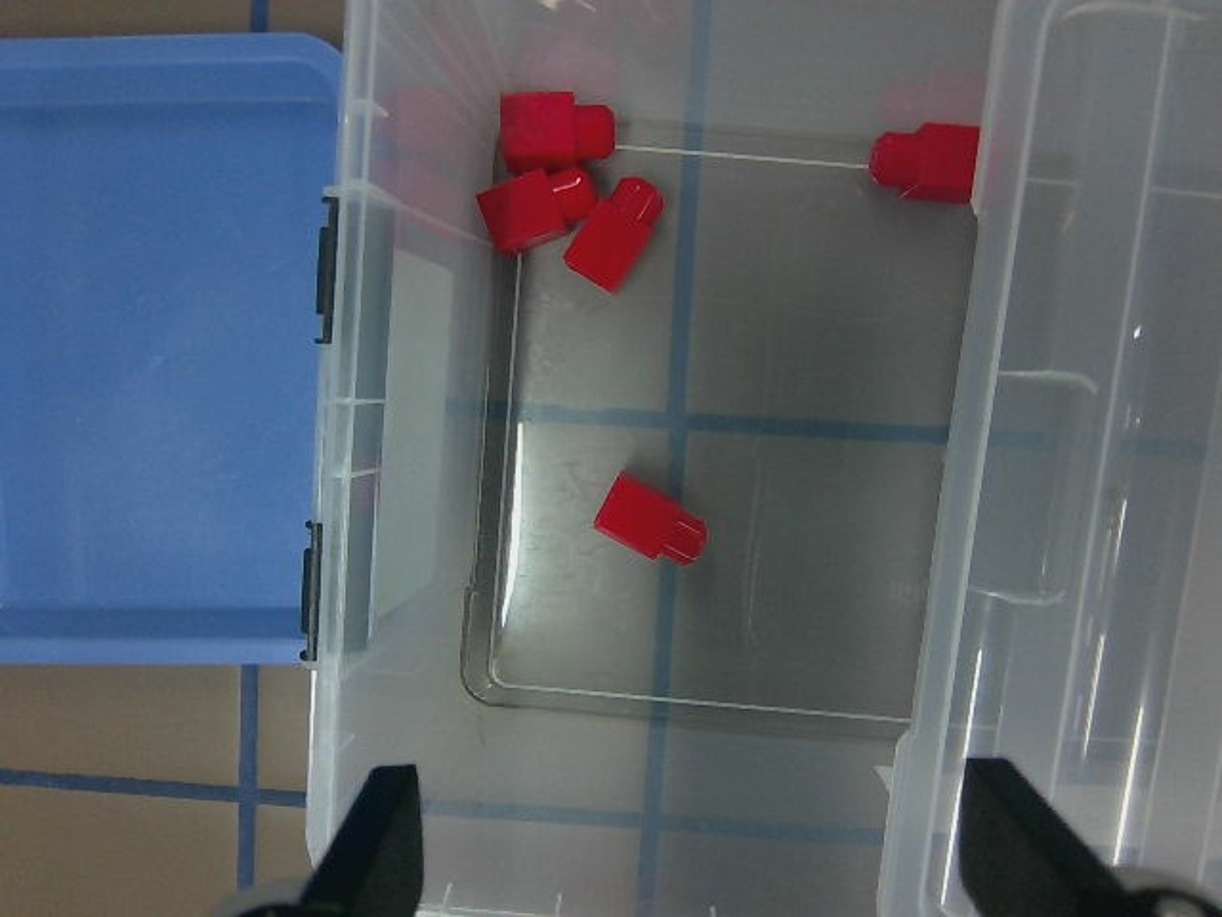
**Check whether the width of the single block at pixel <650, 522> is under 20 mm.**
No.

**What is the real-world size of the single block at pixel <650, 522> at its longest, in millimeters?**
I'd say 57 mm.

